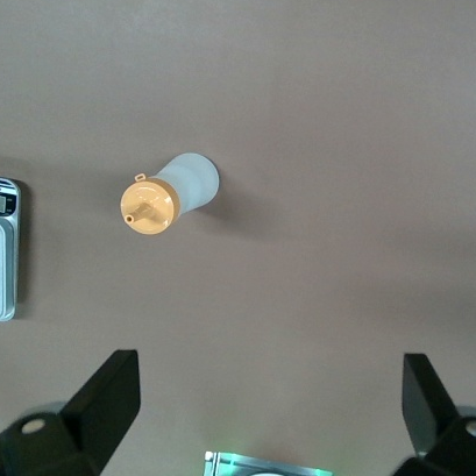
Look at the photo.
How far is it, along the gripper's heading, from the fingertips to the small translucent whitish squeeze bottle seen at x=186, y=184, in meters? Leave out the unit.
0.331

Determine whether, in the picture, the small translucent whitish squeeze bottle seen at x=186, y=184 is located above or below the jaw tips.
above

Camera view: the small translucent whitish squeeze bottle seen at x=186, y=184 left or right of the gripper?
left

